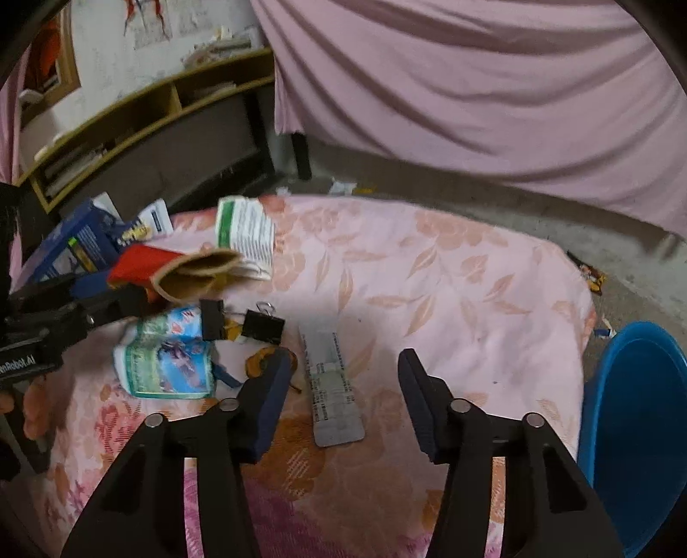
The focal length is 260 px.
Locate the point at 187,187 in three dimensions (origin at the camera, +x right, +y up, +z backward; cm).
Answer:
(-73.2, 47.4, -104.9)

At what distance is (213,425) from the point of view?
2.45 inches

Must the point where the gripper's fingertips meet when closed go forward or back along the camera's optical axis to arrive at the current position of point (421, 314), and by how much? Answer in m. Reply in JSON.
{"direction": "forward", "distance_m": 0.026}

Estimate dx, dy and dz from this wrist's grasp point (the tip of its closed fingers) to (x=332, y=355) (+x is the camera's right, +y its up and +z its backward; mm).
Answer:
(-6, -2, -14)

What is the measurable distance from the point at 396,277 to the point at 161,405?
0.167 meters

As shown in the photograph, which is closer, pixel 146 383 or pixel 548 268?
pixel 146 383

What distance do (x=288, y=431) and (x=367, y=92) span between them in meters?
0.953

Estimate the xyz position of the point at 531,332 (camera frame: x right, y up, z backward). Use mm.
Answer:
(113, -28, -124)

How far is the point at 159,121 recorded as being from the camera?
0.555m

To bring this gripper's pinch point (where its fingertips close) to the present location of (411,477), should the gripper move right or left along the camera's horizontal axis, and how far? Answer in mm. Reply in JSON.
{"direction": "right", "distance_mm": 30}

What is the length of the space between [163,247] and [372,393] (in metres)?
0.242

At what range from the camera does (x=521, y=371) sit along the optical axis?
0.113m

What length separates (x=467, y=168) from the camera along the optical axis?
28.90 inches

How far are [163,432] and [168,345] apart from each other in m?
0.084

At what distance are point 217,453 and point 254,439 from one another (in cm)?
1.3

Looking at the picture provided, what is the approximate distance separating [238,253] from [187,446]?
10.7cm

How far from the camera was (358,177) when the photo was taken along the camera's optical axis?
1150 mm

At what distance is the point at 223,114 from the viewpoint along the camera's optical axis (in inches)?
39.84

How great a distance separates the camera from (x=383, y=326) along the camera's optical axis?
155 millimetres

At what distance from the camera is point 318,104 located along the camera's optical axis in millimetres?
821

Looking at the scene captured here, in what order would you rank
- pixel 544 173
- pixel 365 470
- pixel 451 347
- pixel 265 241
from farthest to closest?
1. pixel 544 173
2. pixel 265 241
3. pixel 451 347
4. pixel 365 470

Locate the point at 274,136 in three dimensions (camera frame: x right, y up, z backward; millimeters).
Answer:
(-348, 791, -1205)

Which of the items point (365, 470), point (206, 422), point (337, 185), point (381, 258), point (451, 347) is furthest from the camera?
point (337, 185)

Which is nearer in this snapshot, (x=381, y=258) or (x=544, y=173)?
(x=381, y=258)

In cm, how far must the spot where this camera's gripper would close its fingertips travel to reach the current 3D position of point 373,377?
2.0

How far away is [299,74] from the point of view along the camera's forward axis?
2.451 ft

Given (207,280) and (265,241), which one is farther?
(265,241)
